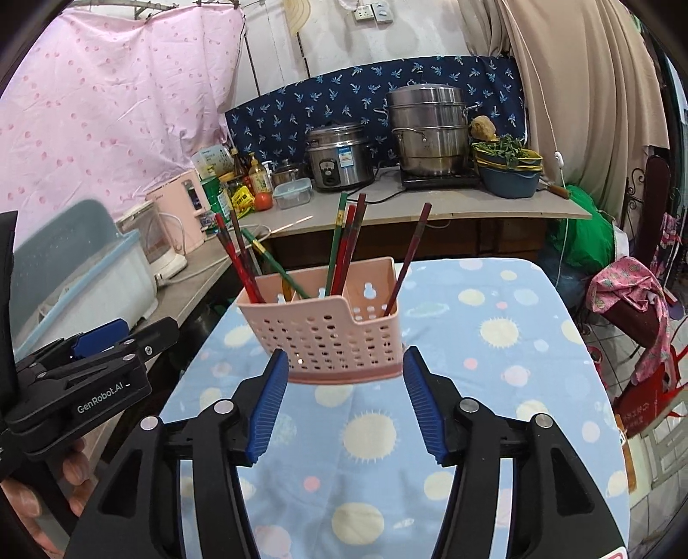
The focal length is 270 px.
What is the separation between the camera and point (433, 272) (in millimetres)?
504

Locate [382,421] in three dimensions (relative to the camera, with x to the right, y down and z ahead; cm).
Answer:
(4.3, 15.7, 28.8)

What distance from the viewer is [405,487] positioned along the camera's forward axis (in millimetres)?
215

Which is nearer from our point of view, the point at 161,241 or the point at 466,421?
the point at 466,421

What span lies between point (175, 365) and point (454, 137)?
1.139 metres

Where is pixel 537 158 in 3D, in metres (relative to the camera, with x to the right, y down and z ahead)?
(0.586, -0.399, 0.584)

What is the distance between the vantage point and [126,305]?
39.9 cm

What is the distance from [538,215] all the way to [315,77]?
41.74 inches

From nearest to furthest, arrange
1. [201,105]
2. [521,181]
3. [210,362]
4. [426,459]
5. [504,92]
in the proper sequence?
[426,459] → [210,362] → [521,181] → [504,92] → [201,105]

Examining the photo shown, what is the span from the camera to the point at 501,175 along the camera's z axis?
64.8cm

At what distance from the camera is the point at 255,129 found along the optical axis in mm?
1114

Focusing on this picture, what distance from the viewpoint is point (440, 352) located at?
1.146ft

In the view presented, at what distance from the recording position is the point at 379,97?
94.2 cm

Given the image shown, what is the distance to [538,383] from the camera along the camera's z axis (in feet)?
0.858

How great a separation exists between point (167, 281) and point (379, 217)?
588mm

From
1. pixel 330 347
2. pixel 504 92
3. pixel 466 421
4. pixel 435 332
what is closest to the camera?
pixel 466 421

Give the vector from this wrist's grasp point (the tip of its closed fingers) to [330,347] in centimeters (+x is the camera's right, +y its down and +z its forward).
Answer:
(-1.9, 3.2, 17.9)

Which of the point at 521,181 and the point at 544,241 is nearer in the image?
the point at 521,181

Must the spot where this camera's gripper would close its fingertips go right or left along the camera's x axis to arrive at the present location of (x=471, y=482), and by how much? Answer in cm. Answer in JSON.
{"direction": "right", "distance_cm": 2.9}

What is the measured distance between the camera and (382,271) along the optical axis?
31.3 cm

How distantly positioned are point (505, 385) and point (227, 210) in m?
0.990

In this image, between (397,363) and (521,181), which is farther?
(521,181)

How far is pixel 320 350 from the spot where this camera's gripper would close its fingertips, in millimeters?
192

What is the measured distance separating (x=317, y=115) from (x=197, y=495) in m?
1.317

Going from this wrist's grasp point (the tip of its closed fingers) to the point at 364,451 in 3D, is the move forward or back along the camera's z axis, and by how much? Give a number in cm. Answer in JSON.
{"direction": "forward", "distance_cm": 13.2}

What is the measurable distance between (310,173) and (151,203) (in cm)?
75.9

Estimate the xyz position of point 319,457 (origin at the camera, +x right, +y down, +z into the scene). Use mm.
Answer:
(-31, 196, 265)
